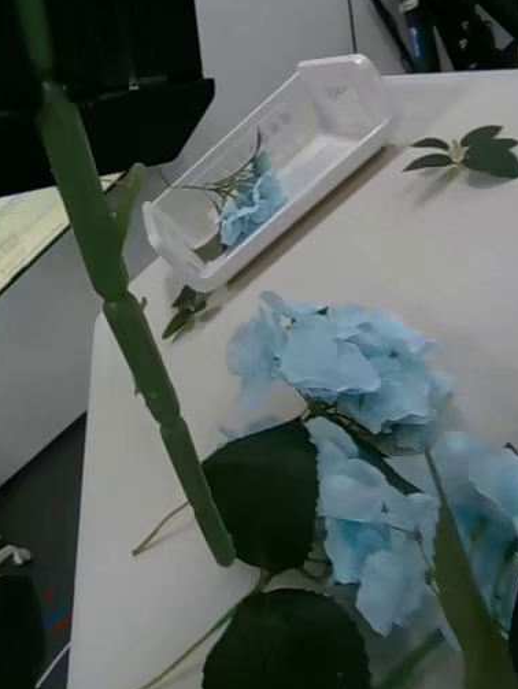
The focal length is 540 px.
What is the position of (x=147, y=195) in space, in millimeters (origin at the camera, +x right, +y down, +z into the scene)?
(-487, -654, 2333)

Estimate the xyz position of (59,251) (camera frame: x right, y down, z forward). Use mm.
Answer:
(-892, -419, 2403)

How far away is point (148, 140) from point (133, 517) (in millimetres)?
454

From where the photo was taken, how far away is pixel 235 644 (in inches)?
11.36

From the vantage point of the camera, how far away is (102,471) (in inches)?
24.71

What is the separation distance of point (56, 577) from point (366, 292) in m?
2.033

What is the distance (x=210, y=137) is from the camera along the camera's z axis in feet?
7.461

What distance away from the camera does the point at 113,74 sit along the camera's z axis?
10.5cm

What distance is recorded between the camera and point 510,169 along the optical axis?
501 millimetres

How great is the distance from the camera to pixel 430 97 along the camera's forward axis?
0.746 meters

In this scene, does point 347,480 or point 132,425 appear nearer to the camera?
point 347,480

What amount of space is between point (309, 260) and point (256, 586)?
0.391 m

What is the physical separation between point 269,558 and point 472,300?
25.1 cm

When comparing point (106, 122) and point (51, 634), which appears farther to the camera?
point (51, 634)

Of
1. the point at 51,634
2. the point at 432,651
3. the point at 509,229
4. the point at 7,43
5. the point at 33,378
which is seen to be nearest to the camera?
the point at 7,43

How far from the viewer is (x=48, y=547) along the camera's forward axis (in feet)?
7.502

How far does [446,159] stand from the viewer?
0.574 meters

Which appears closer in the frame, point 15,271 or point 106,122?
point 106,122

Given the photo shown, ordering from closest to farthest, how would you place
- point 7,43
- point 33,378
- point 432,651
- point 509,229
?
point 7,43 → point 432,651 → point 509,229 → point 33,378

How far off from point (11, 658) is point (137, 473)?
0.498 metres

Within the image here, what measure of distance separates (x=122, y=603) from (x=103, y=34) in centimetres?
45.0

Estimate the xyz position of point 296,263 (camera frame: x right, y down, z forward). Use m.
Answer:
(0.047, -0.100, 0.664)

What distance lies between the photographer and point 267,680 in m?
0.267
